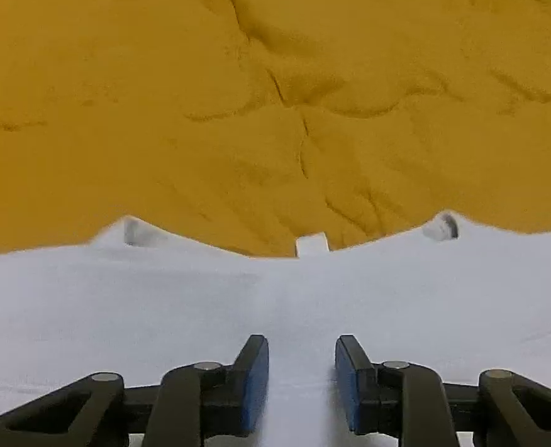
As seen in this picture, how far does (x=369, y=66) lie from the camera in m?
0.335

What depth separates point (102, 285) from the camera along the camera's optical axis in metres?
0.156

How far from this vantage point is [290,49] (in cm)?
33.7

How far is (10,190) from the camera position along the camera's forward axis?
0.206 metres

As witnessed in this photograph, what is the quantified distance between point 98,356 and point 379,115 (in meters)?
0.228

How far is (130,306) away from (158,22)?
10.77 inches

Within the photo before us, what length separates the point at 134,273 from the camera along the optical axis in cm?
16.1

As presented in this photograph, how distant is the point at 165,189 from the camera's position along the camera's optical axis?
0.225 metres

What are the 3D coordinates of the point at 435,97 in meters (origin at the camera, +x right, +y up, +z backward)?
(0.116, 0.093, -0.320)

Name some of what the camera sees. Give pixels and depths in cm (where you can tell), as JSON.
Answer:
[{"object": "white garment", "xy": [363, 293]}, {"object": "mustard-yellow bedspread", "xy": [237, 35], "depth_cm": 34.6}]

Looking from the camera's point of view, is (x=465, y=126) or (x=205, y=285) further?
(x=465, y=126)

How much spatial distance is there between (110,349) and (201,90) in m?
0.190

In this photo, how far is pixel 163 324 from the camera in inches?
5.96

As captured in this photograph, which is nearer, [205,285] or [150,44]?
[205,285]

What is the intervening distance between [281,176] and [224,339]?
0.113 meters

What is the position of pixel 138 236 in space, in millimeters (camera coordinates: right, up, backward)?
(-54, -5, -181)

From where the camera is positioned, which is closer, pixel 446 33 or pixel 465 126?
pixel 465 126

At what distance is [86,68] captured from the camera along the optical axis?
28.7 cm
